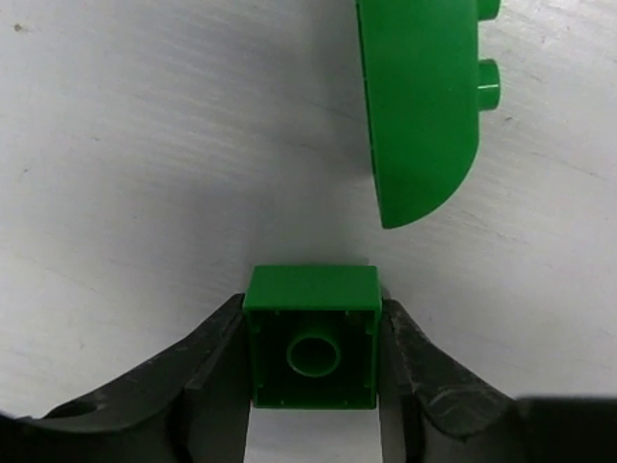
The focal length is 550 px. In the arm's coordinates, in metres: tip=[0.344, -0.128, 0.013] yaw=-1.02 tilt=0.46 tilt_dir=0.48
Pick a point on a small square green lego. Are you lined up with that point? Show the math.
Small square green lego: pixel (315, 355)
Spot straight below the gripper: (316, 310)
Gap right in the image ≈ 0.000 m
Gap up in the image ≈ -0.002 m
Image right, in the arm's axes = (cos(yaw), sin(yaw)) = (cos(-1.02), sin(-1.02)) = (0.523, -0.852)
Image up, in the arm's axes = (-sin(yaw), cos(yaw)) = (0.852, 0.523)
Move = gap right * image right + gap up * image up = 0.000 * (0.523, -0.852) + (-0.002) * (0.852, 0.523) = (-0.002, -0.001) m
Goal = tip + move = (0.344, -0.128) + (-0.002, -0.001) = (0.342, -0.129) m
Distance to move = sqrt((-0.002)^2 + (-0.001)^2) = 0.002 m
Lined up (within 0.02 m)? 0.002 < 0.02, so yes
